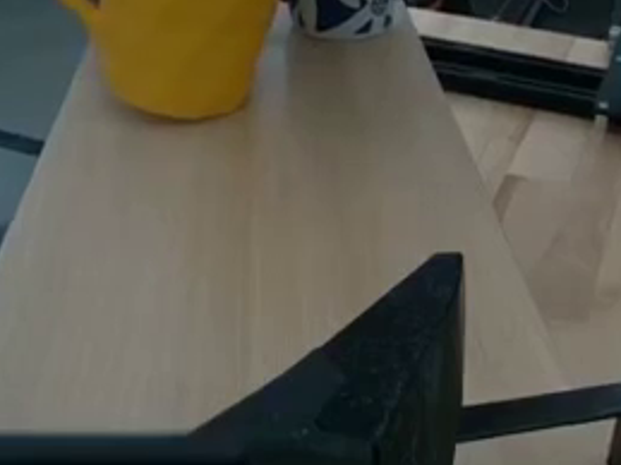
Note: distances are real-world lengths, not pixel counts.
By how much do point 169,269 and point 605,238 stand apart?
0.349m

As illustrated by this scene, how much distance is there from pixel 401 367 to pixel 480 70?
27.54 inches

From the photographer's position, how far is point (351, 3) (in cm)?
46.5

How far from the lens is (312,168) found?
14.15 inches

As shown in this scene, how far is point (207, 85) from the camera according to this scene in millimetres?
385

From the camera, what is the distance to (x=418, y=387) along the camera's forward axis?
0.073 meters

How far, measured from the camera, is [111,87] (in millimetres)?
402

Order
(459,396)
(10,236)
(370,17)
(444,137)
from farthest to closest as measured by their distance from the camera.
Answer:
(370,17) → (444,137) → (10,236) → (459,396)

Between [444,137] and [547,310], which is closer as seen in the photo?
[444,137]

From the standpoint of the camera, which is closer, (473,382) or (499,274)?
(473,382)

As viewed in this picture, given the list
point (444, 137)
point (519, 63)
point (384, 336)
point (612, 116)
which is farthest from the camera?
point (519, 63)

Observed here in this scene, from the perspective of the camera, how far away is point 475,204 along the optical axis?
0.331 meters

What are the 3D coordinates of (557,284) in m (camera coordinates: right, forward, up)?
(0.163, 0.501, -0.036)

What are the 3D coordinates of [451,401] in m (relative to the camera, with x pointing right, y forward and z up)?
(0.017, 0.094, -0.020)

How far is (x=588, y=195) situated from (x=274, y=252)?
1.159 feet

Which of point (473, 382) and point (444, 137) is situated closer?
point (473, 382)

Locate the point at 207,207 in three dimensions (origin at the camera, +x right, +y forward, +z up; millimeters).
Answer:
(-40, 340, 11)

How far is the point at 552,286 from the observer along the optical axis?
502mm

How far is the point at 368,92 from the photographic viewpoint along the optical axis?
42.0cm

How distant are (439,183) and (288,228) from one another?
7.2 centimetres

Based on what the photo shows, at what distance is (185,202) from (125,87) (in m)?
0.079

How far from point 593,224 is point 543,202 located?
44mm

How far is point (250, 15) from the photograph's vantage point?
0.370 meters
